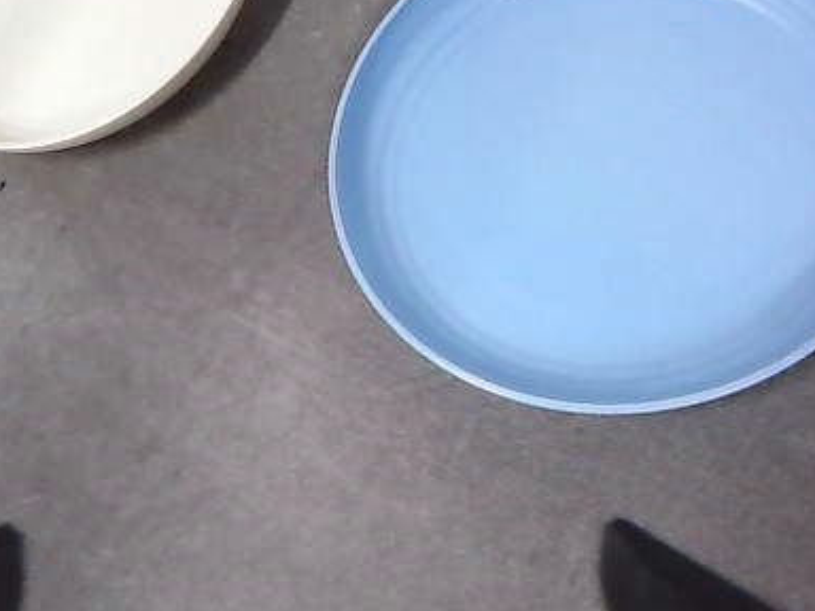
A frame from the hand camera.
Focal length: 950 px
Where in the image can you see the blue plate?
(635, 145)

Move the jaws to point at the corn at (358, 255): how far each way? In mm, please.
I don't see the corn anywhere in the frame.

